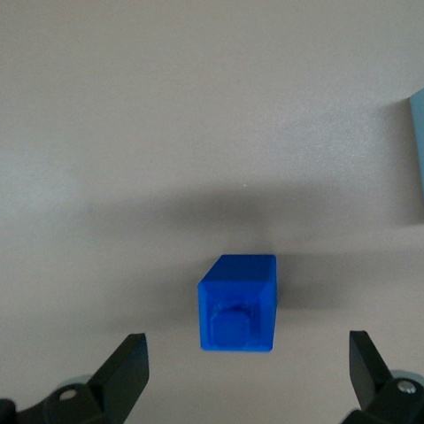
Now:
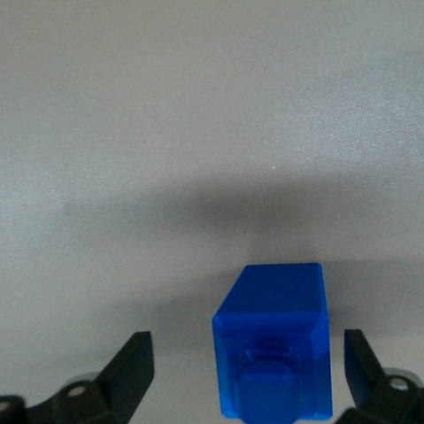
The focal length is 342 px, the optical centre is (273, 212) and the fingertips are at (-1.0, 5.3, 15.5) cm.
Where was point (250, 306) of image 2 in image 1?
[223, 278]
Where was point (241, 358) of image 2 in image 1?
[215, 308]
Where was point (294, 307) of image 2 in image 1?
[252, 279]
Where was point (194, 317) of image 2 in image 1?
[182, 291]
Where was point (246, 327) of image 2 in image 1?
[220, 290]
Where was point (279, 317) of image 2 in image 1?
[241, 283]
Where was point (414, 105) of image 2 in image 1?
[343, 148]
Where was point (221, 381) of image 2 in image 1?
[203, 325]
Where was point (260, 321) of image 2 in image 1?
[229, 286]
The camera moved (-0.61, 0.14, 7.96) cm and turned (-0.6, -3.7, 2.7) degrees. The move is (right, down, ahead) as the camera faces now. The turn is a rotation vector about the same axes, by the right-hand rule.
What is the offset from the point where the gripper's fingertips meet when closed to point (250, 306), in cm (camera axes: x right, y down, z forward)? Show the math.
Match in image 1: (223, 278)
Lens distortion: small
Without the rotation = (223, 278) rotated by (0.6, 3.7, -2.7) degrees = (248, 276)
Parallax in y = 276 - 306 = -30 px
Pixels from centre = 276 - 212 = 64 px
Depth = (focal length * move down - pixels from centre * move ahead) / parallax = (342 * 0.14 - 64 * 7.96) / (-30) = (47.88 - 509.44) / (-30) = -461.56 / (-30) = 15.4 cm
Right of the camera = (x - centre x) * depth / focal length = (250 - 273) * 15.4 / 342 = -1.0 cm
Down from the camera = (y - centre y) * depth / focal length = (306 - 212) * 15.4 / 342 = 4.2 cm
From the fingertips = (right, down, depth) - fingertips = (-1.0, 4.2, 15.4) - (-1.0, 5.3, 15.5) = (0.0, -1.1, -0.1) cm
Between the fingers? maybe
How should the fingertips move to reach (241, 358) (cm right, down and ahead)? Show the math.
Match in image 1: (215, 308)
Lens distortion: small
Without the rotation = (215, 308) rotated by (0.6, 3.7, -2.7) degrees = (242, 305)
Parallax in y = 305 - 358 = -53 px
Pixels from centre = 305 - 212 = 93 px
Depth = (focal length * move down - pixels from centre * move ahead) / parallax = (342 * 0.14 - 93 * 7.96) / (-53) = (47.88 - 740.28) / (-53) = -692.4 / (-53) = 13.1 cm
Right of the camera = (x - centre x) * depth / focal length = (241 - 273) * 13.1 / 342 = -1.2 cm
Down from the camera = (y - centre y) * depth / focal length = (358 - 212) * 13.1 / 342 = 5.6 cm
From the fingertips = (right, down, depth) - fingertips = (-1.2, 5.6, 13.1) - (-1.0, 5.3, 15.5) = (-0.2, 0.3, -2.4) cm
Between the fingers? yes
